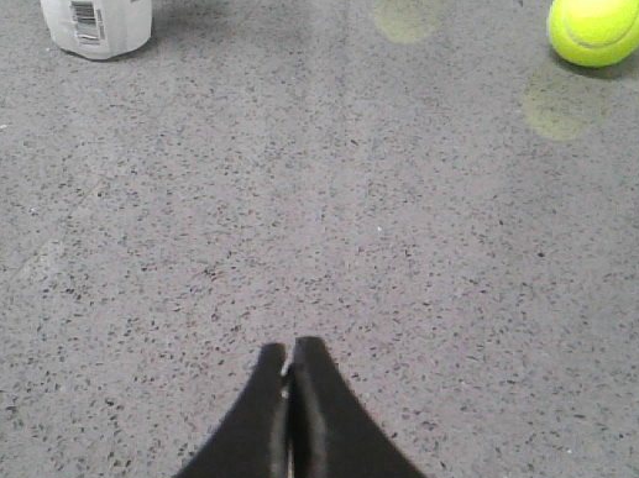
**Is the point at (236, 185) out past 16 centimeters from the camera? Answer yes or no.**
yes

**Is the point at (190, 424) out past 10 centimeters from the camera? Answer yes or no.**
yes

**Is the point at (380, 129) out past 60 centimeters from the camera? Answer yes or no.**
no

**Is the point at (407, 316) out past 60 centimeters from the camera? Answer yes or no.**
no

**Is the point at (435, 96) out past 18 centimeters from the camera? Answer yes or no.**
yes

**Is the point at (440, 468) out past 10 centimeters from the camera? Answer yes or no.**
yes

